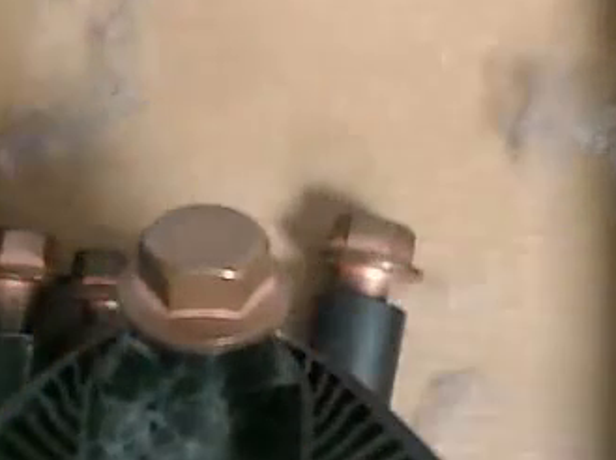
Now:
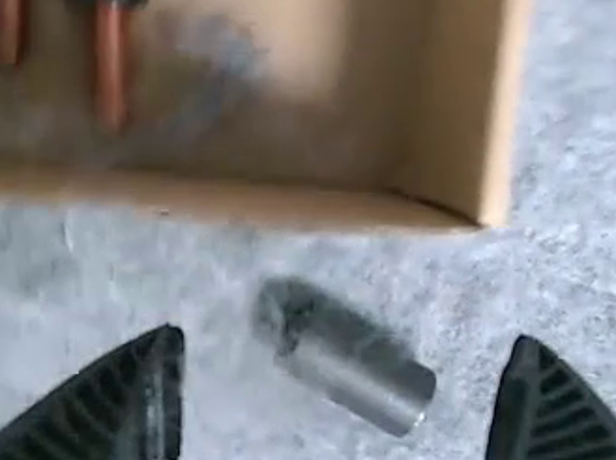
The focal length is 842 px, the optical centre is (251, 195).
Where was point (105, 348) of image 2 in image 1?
out of view
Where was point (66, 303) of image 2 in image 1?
out of view
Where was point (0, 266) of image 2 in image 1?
out of view
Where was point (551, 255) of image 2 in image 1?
out of view
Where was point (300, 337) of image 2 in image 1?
out of view
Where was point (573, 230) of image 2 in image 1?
out of view
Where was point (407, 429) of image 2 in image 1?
out of view
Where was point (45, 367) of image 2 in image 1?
out of view
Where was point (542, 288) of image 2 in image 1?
out of view
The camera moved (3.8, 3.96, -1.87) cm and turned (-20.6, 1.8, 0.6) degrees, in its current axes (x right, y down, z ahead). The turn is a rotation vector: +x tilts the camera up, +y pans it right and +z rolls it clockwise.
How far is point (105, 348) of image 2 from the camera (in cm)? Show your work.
Match in image 1: out of view, so can't triangulate
Estimated depth ≈ 19.7 cm
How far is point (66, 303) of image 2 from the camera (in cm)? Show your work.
Match in image 1: out of view, so can't triangulate
Estimated depth ≈ 19.6 cm
